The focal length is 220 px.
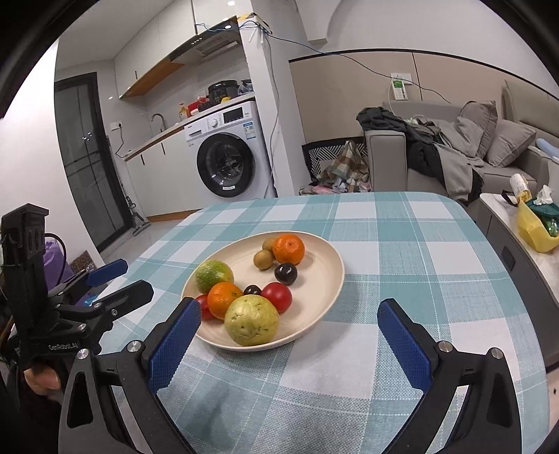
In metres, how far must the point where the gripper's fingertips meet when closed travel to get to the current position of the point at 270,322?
0.052

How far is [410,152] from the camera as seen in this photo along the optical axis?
0.865 m

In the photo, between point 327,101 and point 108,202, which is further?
point 108,202

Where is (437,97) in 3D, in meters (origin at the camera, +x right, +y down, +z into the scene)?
(1.187, -1.149, 1.103)

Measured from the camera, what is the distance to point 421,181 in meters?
0.903

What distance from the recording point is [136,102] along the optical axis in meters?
1.720

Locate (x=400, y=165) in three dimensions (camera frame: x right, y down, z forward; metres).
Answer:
(0.550, -0.378, 0.910)

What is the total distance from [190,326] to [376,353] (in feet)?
0.492

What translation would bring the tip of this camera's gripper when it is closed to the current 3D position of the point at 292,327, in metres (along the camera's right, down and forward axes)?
(0.002, 0.048, 0.069)

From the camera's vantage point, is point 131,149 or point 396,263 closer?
point 396,263

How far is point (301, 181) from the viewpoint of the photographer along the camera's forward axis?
159.4 centimetres

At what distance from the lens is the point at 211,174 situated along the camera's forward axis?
1471mm

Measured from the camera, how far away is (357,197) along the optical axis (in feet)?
1.477

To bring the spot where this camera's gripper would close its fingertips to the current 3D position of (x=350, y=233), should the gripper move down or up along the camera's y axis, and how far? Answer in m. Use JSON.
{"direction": "up", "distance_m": 0.050}

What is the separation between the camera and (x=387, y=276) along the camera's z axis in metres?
0.232

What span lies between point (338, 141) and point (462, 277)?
5.444 feet

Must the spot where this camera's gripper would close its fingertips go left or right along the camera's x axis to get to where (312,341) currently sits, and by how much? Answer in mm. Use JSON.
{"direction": "right", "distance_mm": 20}

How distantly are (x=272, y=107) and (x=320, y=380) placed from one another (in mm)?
1381

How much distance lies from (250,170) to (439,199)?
1.204 m

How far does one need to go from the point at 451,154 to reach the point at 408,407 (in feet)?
3.822

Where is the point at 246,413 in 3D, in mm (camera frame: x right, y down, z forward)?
(-35, 139, 129)

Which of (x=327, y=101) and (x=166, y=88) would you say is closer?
(x=327, y=101)

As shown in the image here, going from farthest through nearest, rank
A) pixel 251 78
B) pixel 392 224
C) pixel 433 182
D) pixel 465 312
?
pixel 251 78 → pixel 433 182 → pixel 392 224 → pixel 465 312

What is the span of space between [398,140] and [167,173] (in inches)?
75.10

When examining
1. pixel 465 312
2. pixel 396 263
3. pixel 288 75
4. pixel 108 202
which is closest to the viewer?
pixel 465 312

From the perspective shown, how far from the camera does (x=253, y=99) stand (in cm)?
117.1

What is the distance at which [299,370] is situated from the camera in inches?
6.29
